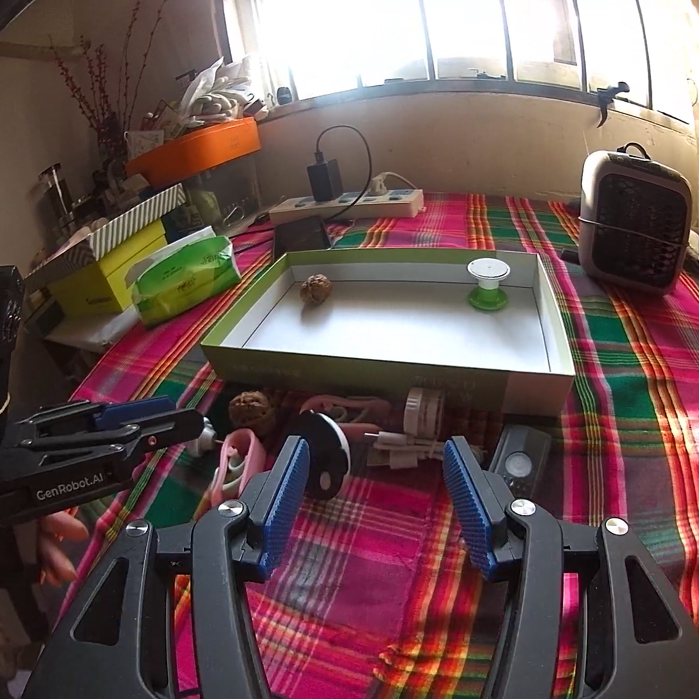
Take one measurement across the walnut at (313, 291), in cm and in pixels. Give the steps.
Actual size: about 2.9 cm
Edges: (303, 302), (327, 278)
Size in the image = sqrt((327 - 303)^2 + (302 - 278)^2) = 34 px
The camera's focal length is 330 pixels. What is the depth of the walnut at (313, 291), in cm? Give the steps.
Depth = focal length * actual size / size in the image = 330 * 2.9 / 34 = 28.1 cm
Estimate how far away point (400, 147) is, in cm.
51.5
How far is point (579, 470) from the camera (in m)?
0.144
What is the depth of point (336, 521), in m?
0.148
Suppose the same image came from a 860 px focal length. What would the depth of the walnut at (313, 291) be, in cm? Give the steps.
Depth = focal length * actual size / size in the image = 860 * 2.9 / 34 = 73.4 cm
